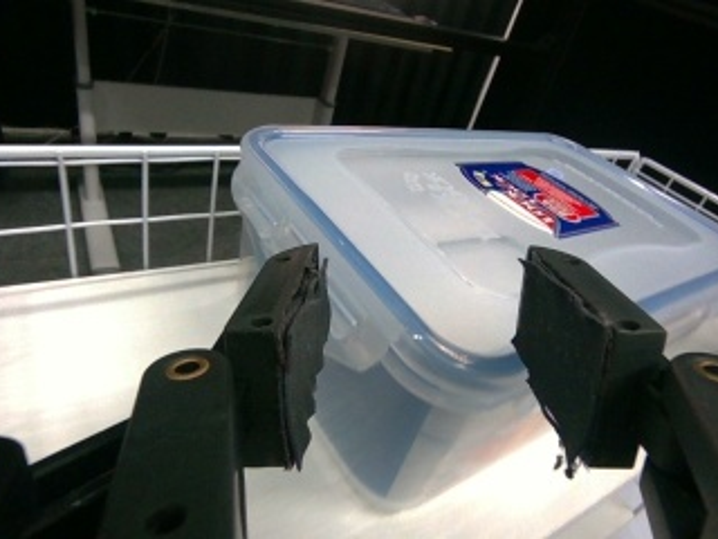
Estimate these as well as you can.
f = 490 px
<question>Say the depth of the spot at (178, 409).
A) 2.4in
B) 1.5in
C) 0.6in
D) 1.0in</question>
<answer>A) 2.4in</answer>
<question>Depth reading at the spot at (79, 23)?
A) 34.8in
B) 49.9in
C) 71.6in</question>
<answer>B) 49.9in</answer>
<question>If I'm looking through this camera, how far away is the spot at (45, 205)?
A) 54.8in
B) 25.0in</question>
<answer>A) 54.8in</answer>
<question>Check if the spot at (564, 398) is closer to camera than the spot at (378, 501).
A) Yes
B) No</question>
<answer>A) Yes</answer>
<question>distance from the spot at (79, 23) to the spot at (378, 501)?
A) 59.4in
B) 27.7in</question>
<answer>A) 59.4in</answer>
